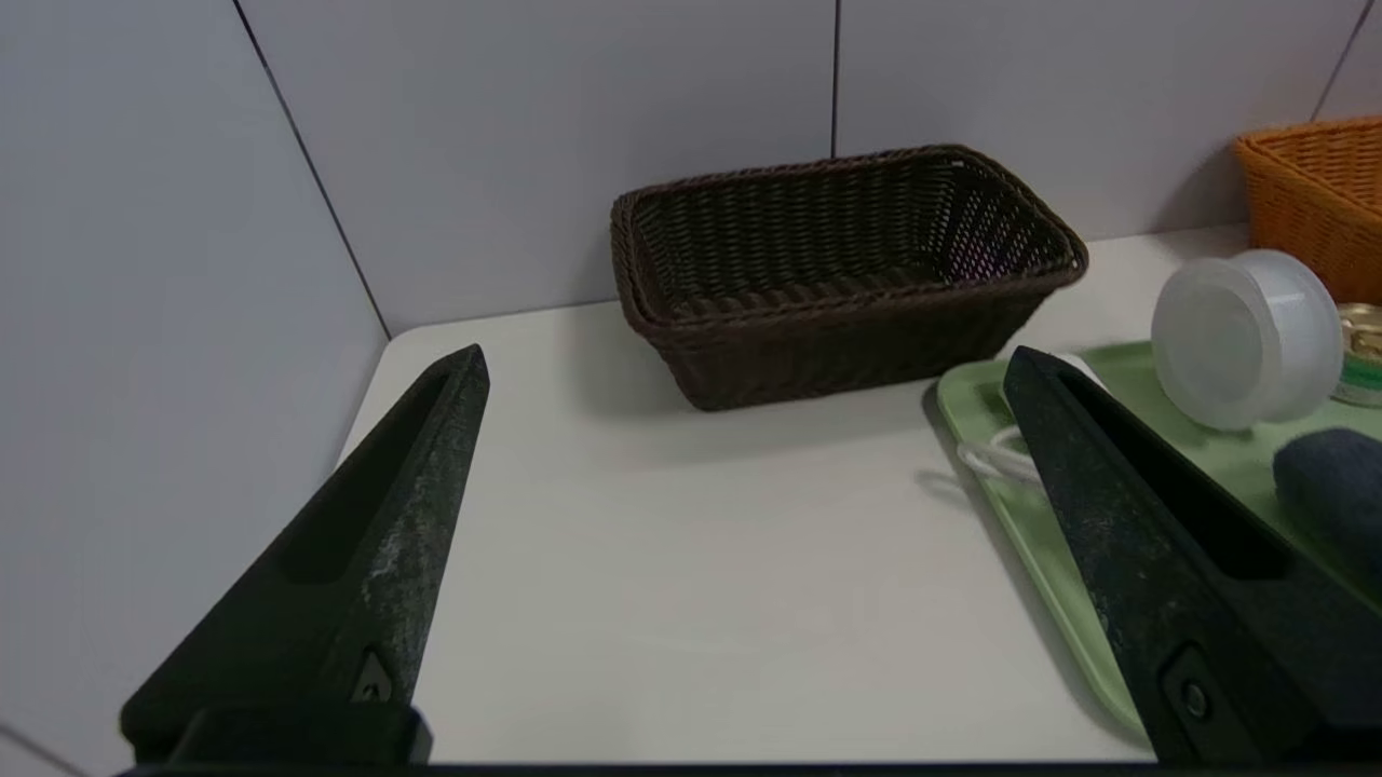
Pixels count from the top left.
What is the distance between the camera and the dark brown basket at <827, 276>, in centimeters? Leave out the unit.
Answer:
59.0
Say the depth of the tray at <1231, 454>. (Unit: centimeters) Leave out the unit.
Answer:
41.1
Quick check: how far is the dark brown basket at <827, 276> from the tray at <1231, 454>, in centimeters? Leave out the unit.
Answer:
30.2
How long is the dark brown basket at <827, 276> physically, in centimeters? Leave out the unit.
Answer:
28.8
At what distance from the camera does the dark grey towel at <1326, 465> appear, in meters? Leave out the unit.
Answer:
0.352
